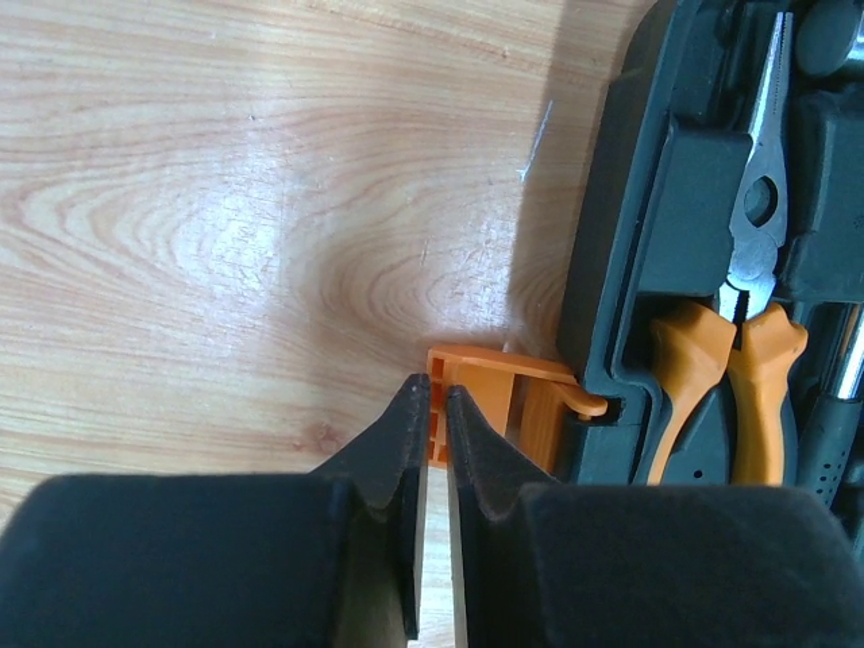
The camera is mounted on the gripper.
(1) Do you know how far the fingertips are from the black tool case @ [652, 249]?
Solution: 68 millimetres
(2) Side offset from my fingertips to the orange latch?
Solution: right 14 millimetres
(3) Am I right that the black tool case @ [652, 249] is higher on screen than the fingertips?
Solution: yes
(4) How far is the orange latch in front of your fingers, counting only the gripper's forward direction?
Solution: 5 millimetres
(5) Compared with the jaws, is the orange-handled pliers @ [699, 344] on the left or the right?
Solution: right
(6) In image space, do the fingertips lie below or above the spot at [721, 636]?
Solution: above
